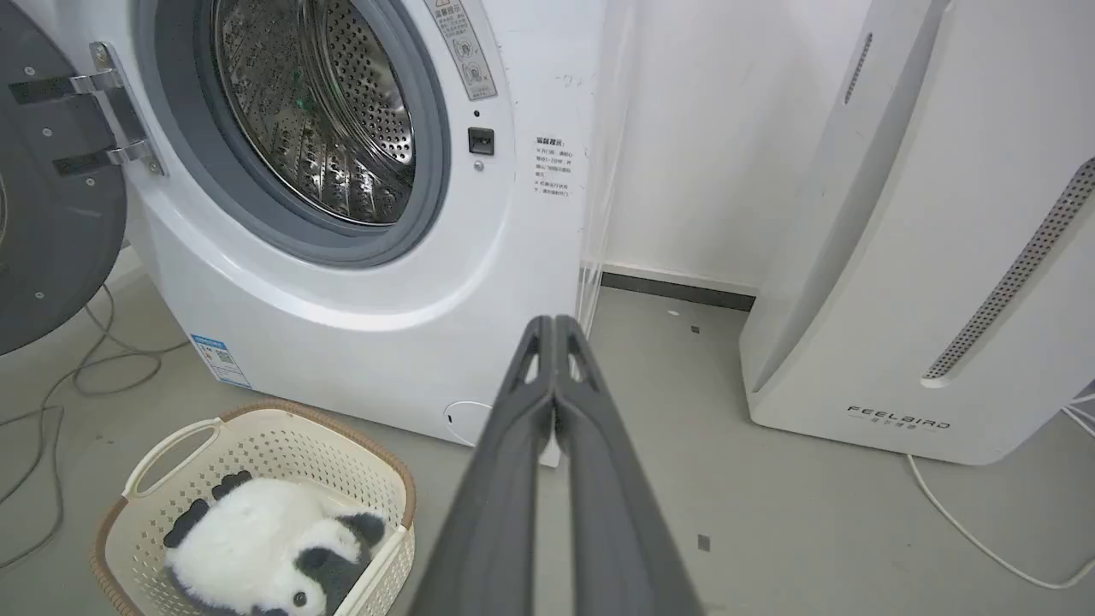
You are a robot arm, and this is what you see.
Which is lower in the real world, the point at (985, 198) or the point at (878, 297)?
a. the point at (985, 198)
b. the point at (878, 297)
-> b
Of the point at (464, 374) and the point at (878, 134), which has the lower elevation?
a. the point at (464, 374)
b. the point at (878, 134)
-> a
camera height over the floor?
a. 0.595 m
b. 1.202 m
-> a
